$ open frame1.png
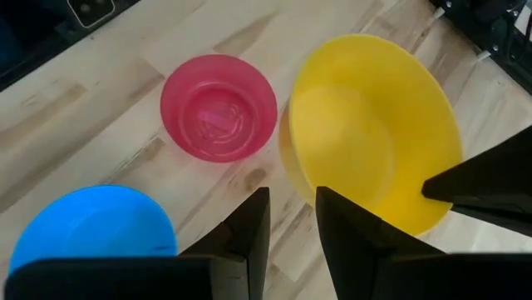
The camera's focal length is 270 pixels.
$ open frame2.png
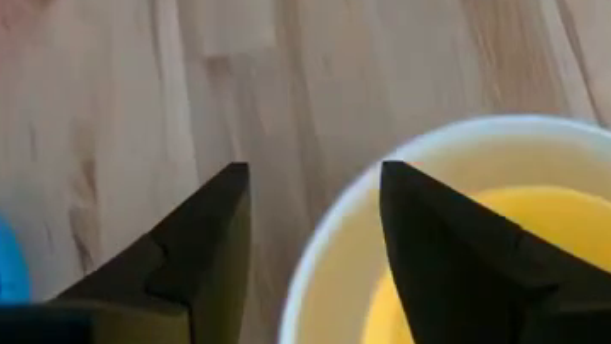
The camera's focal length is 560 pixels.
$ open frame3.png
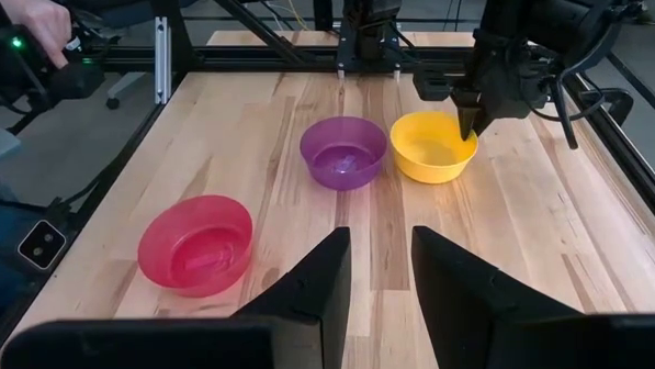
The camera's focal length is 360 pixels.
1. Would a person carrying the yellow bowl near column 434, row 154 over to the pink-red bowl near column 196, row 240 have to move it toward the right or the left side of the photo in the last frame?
Left
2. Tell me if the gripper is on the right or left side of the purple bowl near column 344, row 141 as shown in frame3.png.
Right
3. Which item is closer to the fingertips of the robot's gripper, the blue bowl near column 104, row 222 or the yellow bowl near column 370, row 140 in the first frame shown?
The yellow bowl
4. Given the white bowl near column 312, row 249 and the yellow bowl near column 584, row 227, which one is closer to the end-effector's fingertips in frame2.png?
The white bowl
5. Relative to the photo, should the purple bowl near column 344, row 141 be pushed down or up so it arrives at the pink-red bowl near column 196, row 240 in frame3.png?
Down
